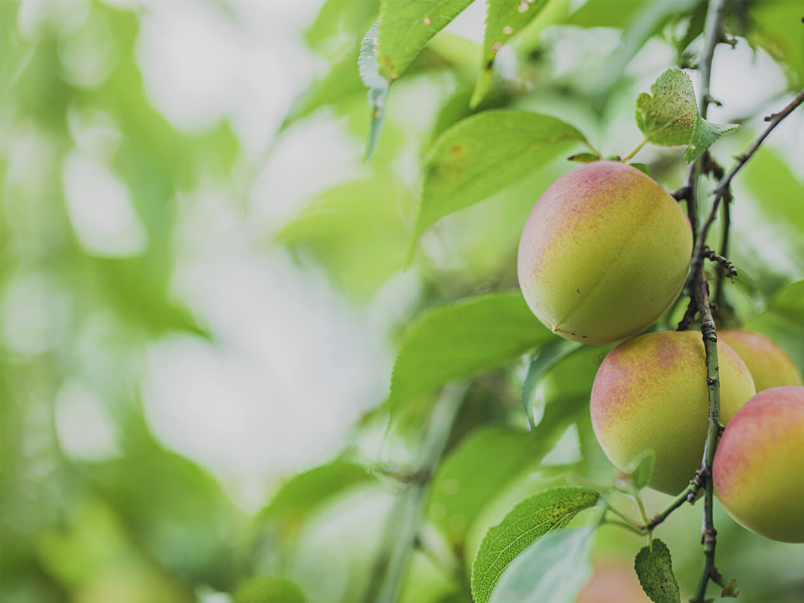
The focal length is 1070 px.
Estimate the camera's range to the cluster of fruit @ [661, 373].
0.231 m
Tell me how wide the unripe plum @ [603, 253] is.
0.040 m
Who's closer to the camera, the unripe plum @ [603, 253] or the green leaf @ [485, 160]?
the unripe plum
